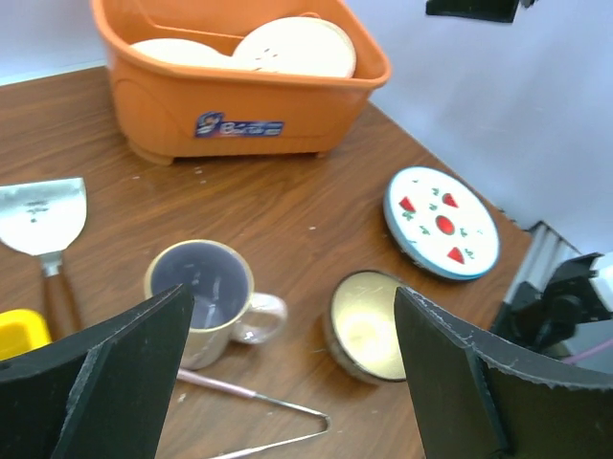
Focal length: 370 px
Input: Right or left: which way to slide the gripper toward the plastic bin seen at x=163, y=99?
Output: left
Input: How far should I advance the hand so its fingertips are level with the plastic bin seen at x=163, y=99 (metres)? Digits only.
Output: 0.31
